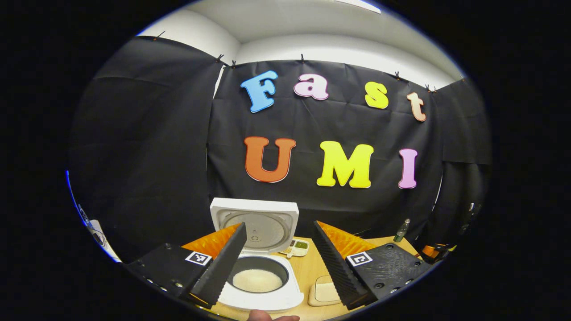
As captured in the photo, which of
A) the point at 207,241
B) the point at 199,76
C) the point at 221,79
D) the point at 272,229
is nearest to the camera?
the point at 207,241

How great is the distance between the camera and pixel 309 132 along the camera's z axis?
810mm

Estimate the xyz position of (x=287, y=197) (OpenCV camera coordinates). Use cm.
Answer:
(1.1, 23.7, 83.4)

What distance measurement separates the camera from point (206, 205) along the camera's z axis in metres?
0.819

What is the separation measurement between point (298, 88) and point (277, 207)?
824mm

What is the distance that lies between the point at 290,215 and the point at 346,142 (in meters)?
0.625

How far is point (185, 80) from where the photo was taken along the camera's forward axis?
0.569 meters

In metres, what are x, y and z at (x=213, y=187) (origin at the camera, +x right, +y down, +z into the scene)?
(-0.491, 0.192, 0.868)

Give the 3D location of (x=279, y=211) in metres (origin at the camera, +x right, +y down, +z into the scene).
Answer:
(-0.014, 0.132, 0.327)

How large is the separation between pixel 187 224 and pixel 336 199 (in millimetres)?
959

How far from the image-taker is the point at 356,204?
755 mm

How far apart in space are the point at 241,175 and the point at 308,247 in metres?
0.619

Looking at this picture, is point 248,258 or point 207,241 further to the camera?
point 248,258

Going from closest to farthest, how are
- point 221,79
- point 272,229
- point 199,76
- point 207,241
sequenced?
point 207,241 → point 272,229 → point 199,76 → point 221,79

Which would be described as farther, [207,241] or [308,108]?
[308,108]

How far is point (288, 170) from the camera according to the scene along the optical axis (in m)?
0.834

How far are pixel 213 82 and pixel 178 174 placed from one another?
74.4 centimetres

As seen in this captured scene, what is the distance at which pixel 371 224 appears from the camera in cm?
72.6

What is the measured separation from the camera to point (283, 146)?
0.836 meters

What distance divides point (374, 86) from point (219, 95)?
108.6 centimetres

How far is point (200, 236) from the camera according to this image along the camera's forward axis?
739mm

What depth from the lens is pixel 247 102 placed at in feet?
2.830

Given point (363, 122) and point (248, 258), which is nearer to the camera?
point (248, 258)
